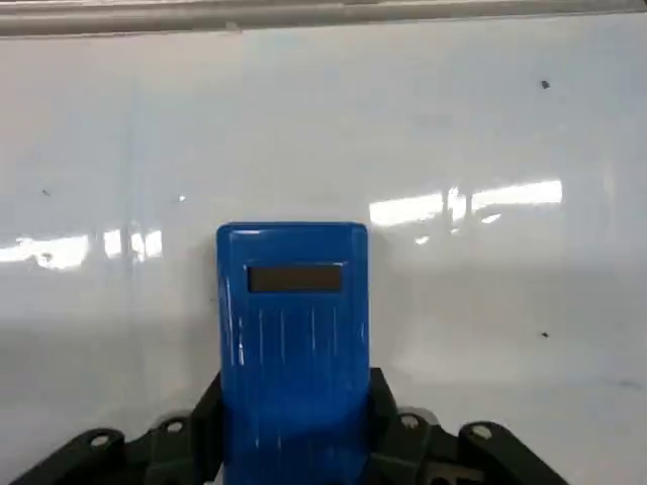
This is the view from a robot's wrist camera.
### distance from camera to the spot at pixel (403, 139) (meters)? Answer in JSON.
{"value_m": 0.17}

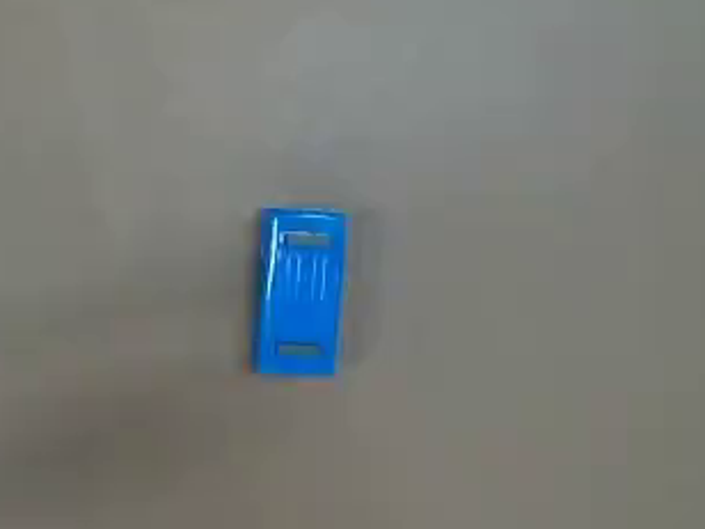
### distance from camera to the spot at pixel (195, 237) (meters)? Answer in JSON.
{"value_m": 0.59}

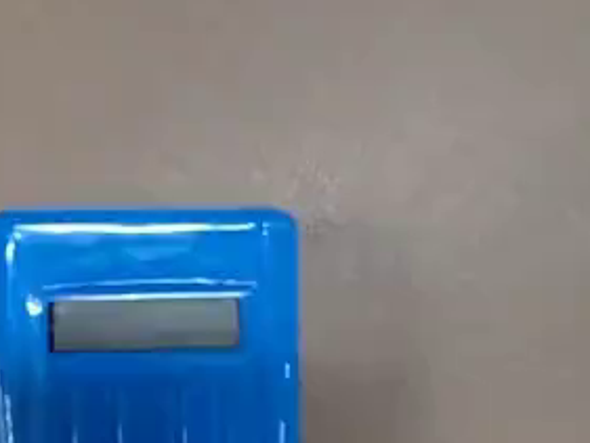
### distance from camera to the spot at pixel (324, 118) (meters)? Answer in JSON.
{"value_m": 0.17}

